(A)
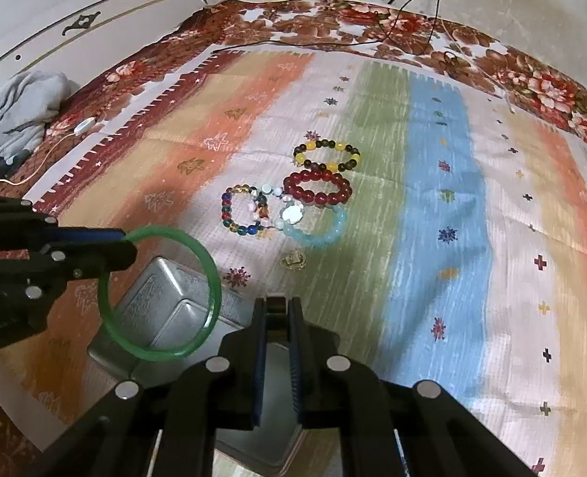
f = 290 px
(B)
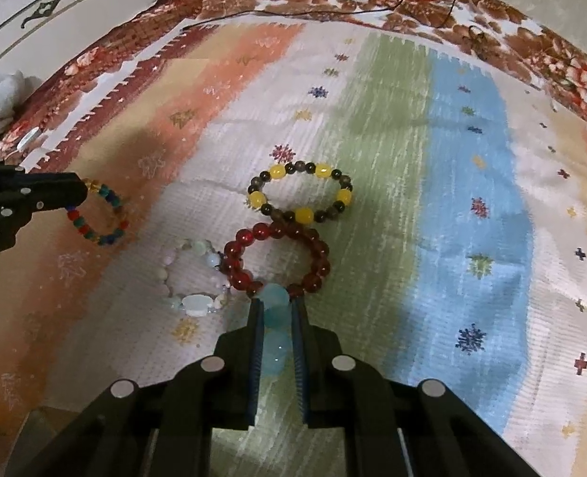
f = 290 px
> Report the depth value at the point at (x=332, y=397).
~6.6 cm.
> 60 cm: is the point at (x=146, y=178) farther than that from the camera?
Nope.
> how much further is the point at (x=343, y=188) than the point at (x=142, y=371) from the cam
~7.0 cm.
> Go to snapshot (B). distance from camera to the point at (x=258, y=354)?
~8.2 cm.
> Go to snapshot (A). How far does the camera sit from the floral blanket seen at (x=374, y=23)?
~72.3 cm.
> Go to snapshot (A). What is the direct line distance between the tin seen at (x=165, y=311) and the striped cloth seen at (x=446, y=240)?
~28.1 cm.
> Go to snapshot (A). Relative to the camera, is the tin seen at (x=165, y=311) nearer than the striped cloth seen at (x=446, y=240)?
Yep.
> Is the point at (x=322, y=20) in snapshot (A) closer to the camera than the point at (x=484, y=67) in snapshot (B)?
Nope.
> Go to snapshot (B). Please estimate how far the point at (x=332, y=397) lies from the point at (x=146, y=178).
~26.8 cm.
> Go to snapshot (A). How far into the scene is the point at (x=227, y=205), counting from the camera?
~31.4 cm.
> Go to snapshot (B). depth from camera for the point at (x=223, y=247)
~21.9 cm.
